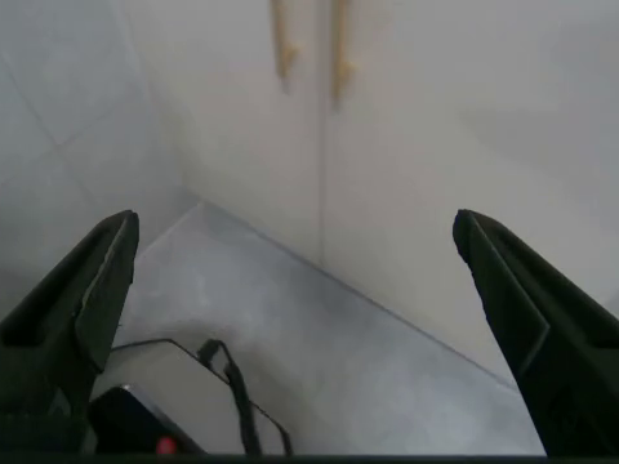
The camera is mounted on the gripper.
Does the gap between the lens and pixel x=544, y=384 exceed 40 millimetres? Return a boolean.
true
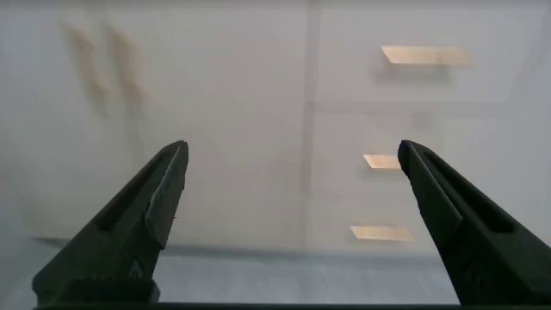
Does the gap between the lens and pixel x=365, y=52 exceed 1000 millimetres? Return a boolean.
false
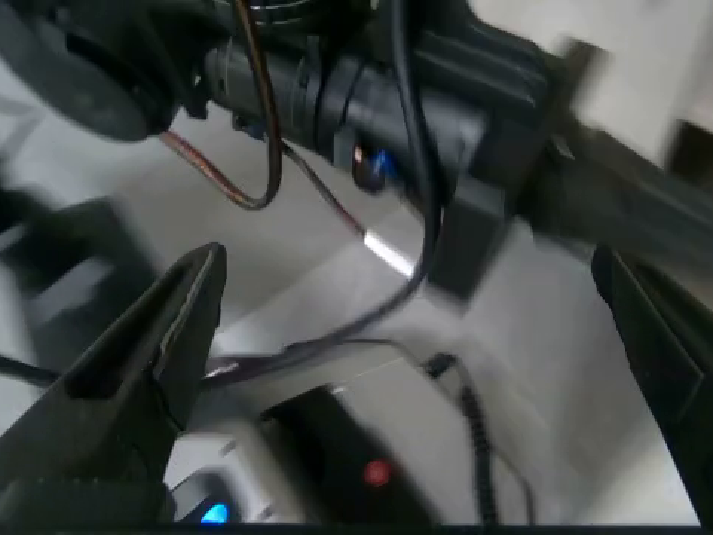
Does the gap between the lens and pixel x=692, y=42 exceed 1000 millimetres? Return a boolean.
false
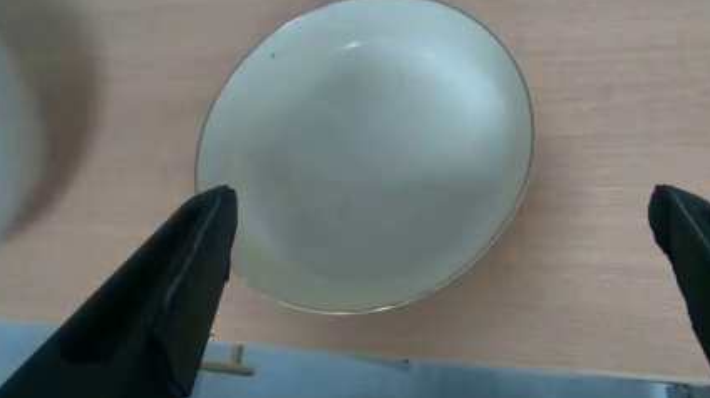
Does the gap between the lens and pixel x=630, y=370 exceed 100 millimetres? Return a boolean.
true
